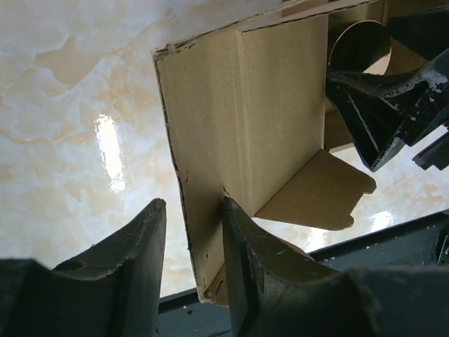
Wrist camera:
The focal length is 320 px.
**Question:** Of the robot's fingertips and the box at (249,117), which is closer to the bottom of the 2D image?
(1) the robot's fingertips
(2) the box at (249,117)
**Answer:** (1) the robot's fingertips

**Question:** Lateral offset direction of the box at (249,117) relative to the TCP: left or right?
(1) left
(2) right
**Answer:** (2) right

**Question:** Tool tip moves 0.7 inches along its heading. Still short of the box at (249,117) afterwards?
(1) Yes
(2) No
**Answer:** (1) Yes

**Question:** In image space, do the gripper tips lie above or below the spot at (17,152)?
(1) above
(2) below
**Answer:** (2) below

